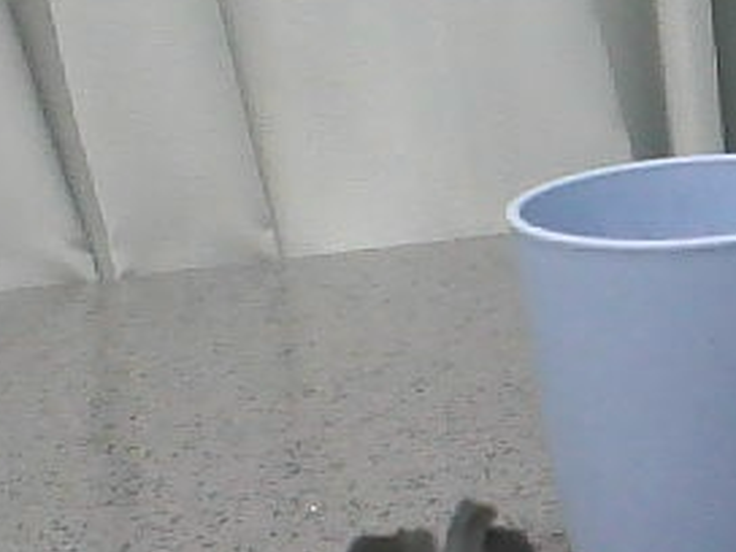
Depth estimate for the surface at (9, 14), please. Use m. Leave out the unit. 0.653
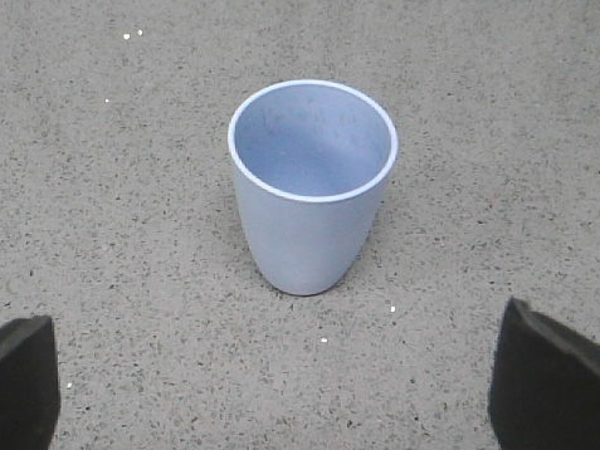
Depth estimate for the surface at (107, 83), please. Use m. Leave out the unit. 0.451
